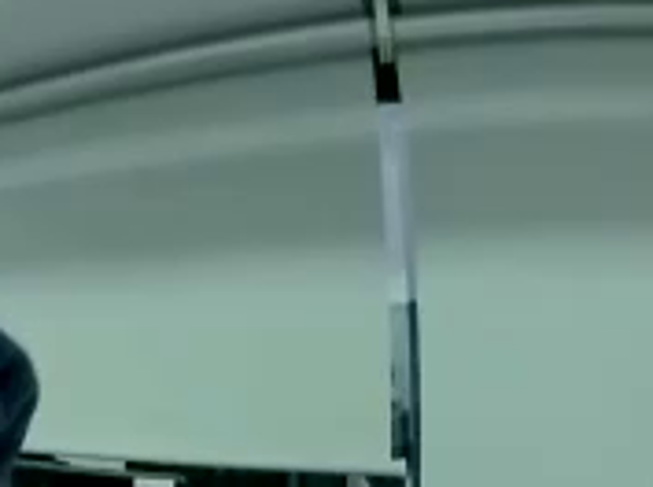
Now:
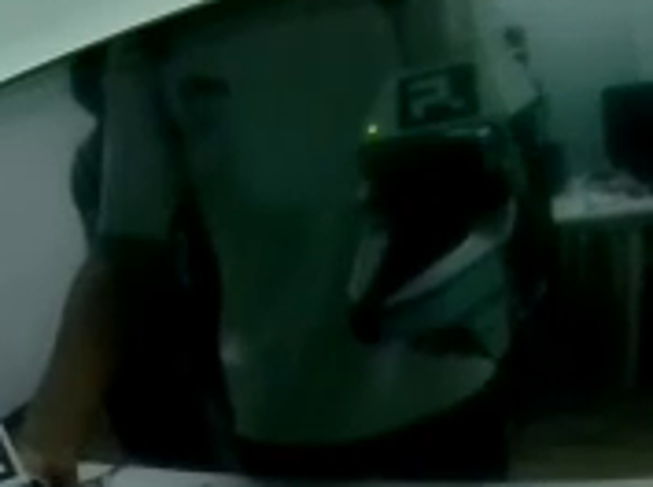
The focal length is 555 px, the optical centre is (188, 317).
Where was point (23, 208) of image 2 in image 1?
out of view
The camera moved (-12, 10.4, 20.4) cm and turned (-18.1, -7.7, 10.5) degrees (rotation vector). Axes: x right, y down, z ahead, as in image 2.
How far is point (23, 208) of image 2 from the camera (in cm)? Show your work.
Same point in image 1: out of view, so can't triangulate
Depth ~ 22.3 cm
